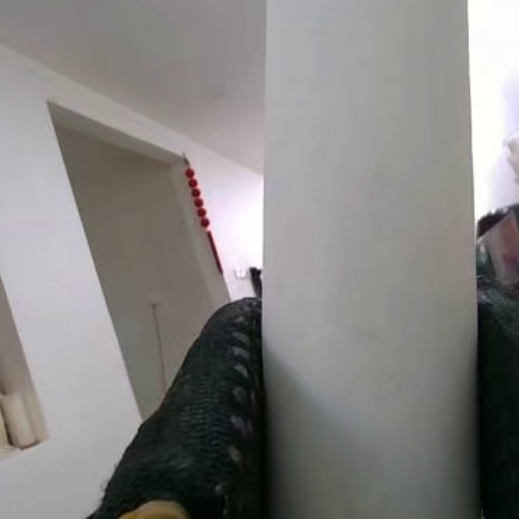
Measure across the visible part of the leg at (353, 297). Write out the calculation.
Physical size ≈ 2.9 cm
Edge pixels: (266, 299), (475, 295)
Size in pixels = √((475 − 266)² + (299 − 295)²) = 209 px
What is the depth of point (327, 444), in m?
0.071
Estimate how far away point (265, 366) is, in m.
0.078
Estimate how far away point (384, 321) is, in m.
0.071
